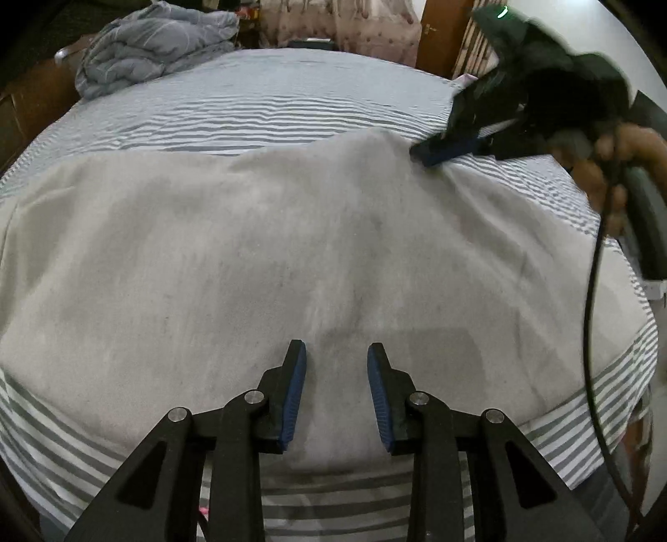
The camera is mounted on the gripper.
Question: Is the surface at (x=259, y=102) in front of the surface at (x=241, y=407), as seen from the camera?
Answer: no

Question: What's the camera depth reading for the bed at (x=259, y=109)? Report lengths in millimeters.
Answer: 326 mm

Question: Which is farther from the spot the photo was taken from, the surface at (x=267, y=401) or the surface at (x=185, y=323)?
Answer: the surface at (x=185, y=323)

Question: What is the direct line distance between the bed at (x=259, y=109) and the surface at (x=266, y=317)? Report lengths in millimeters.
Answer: 357 mm

